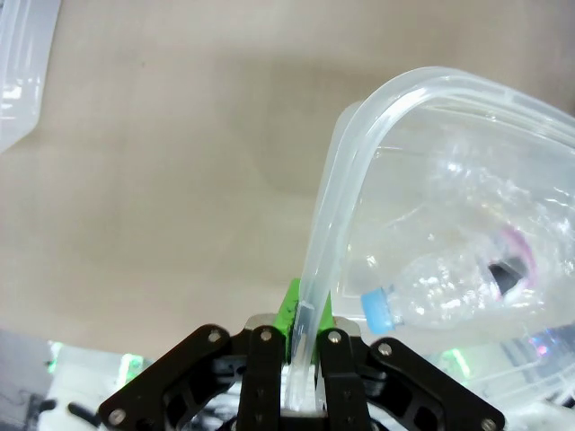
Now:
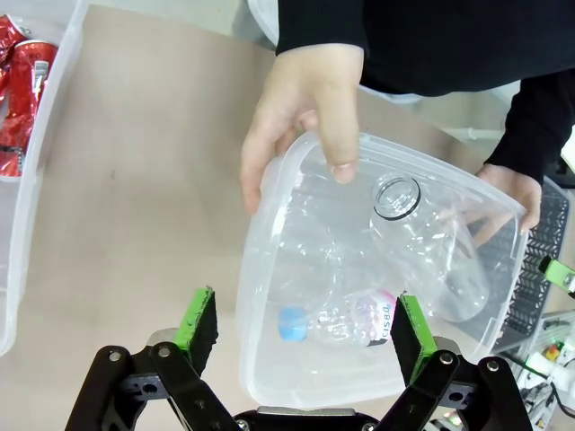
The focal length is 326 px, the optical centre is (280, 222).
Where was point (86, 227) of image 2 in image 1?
[104, 15]
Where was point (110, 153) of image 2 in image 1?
out of view
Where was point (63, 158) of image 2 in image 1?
out of view
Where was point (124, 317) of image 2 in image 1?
[149, 127]
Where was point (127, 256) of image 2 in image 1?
[154, 45]
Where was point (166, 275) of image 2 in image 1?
[207, 68]
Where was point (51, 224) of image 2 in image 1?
[63, 19]
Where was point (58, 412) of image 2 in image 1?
[67, 271]
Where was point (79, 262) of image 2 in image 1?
[93, 58]
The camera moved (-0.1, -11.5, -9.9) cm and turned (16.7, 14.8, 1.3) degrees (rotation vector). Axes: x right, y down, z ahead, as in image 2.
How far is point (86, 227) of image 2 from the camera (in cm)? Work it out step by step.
In image 1: (104, 15)
Lens distortion: too large to triangulate
Depth by eye ≈ 30.1 cm
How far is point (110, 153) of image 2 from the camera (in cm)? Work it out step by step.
In image 1: out of view, so can't triangulate
Depth by eye ≈ 30.1 cm
